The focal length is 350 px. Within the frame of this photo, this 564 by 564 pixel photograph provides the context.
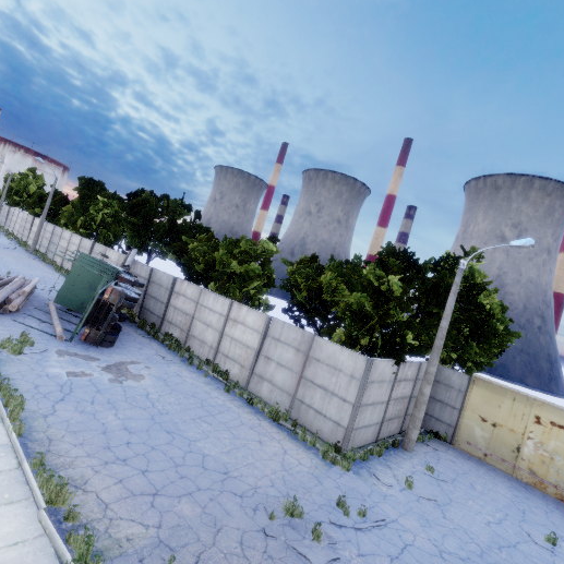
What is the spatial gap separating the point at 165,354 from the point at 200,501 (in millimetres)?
11045

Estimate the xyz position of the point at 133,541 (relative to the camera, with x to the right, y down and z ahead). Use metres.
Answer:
(-2.83, 4.93, 6.82)

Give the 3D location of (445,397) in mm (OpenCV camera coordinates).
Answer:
(8925, 6300, 19479)

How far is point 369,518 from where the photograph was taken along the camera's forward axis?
10027 millimetres

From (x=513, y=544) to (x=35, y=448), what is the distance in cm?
1384

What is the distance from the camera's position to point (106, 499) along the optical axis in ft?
25.0

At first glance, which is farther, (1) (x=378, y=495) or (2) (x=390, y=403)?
(2) (x=390, y=403)

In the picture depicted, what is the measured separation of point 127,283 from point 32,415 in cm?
1048

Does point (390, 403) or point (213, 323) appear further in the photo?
point (213, 323)

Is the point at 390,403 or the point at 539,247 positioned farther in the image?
the point at 539,247

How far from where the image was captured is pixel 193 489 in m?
8.84

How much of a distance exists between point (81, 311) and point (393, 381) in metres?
17.7

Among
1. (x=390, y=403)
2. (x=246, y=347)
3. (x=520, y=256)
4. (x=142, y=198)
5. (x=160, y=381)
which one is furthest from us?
(x=520, y=256)

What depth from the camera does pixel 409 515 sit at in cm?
1087

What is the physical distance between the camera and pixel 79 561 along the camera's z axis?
18.3 feet

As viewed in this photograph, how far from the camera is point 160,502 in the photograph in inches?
317

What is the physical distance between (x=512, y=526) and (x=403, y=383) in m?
6.04

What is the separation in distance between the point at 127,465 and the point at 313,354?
27.2 ft

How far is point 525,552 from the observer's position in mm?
10945

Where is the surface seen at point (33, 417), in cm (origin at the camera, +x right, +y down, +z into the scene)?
(-677, 367, 956)

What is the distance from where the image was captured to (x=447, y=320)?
15971 millimetres

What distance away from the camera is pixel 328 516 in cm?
941

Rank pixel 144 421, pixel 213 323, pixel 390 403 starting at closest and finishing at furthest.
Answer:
1. pixel 144 421
2. pixel 390 403
3. pixel 213 323
